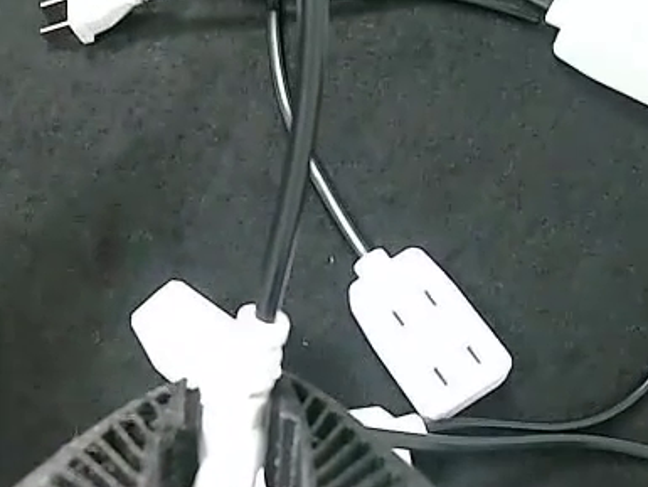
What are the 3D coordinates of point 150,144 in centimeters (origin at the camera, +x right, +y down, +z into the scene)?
(-6.4, -3.7, 27.9)

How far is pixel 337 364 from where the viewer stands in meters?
0.249

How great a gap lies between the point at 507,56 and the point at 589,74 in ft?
0.094

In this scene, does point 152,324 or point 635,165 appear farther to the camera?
point 635,165

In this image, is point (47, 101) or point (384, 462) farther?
point (47, 101)

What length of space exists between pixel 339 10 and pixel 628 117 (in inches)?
4.30

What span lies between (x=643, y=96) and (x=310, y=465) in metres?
0.213

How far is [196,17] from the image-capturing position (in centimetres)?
29.5

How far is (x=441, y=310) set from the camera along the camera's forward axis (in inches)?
9.16

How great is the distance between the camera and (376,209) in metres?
0.266

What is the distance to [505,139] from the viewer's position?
0.271m

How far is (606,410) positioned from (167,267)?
149 millimetres

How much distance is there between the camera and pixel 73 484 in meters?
0.097

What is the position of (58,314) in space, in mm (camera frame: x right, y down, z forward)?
(-93, 25, 261)

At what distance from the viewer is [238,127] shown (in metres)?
0.279

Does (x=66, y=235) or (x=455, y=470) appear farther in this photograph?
(x=66, y=235)

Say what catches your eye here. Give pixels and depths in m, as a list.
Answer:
- plug [219, 486]: 0.125 m

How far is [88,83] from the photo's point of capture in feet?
0.948
